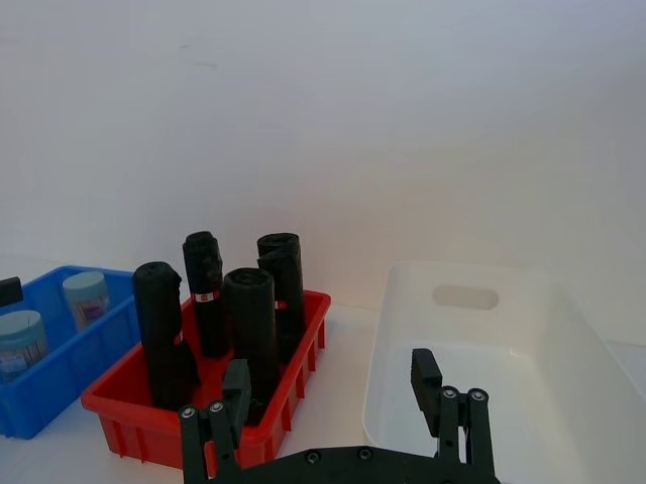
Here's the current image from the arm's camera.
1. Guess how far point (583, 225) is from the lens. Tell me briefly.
Seen from the camera, point (583, 225) lies at a depth of 48.6 centimetres.
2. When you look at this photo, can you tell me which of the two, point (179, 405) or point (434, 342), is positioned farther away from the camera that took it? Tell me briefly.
Of point (179, 405) and point (434, 342), the more remote from the camera is point (434, 342).
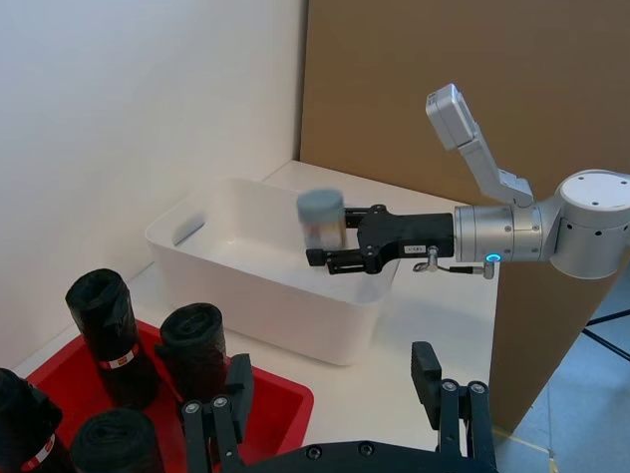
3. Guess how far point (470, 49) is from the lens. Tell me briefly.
Seen from the camera, point (470, 49) lies at a depth of 71.7 centimetres.
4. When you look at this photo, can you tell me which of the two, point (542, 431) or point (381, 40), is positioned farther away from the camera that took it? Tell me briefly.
Of point (542, 431) and point (381, 40), the more remote from the camera is point (542, 431).
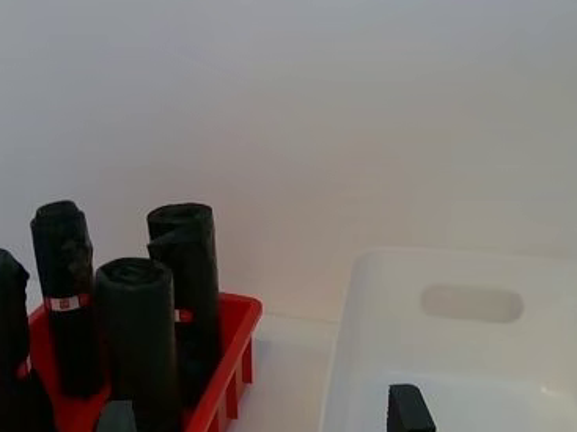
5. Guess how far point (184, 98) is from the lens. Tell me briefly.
Seen from the camera, point (184, 98) lies at a depth of 56.1 centimetres.
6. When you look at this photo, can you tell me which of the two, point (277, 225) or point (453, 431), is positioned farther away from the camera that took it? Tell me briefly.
Of point (277, 225) and point (453, 431), the more remote from the camera is point (277, 225).
